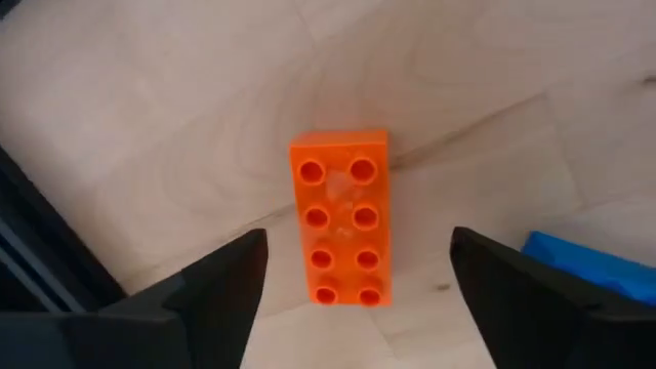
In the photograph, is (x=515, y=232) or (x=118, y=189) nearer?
(x=515, y=232)

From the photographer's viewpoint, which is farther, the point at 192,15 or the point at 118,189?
the point at 118,189

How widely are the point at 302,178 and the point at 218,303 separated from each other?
0.172 feet

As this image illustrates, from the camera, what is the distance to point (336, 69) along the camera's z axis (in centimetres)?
11.8

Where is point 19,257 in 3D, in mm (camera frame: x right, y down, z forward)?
(-149, 34, 158)

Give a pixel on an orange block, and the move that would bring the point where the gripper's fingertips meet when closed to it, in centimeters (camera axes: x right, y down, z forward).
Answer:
(339, 217), offset (-0.7, -0.8, 0.7)

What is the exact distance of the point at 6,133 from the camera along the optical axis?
15.2 cm

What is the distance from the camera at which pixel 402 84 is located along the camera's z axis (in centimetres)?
11.7

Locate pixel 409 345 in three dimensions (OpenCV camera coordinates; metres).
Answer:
(0.039, 0.078, 0.162)

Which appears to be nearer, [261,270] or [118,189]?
[261,270]

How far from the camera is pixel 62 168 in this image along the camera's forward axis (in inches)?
6.09

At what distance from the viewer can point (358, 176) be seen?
108 millimetres

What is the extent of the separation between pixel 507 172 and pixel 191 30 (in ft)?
0.421

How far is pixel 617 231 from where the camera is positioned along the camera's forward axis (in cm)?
12.4

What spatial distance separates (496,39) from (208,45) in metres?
0.100

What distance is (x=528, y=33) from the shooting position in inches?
4.12

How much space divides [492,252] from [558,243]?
0.189 feet

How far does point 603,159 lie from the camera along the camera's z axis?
0.115 meters
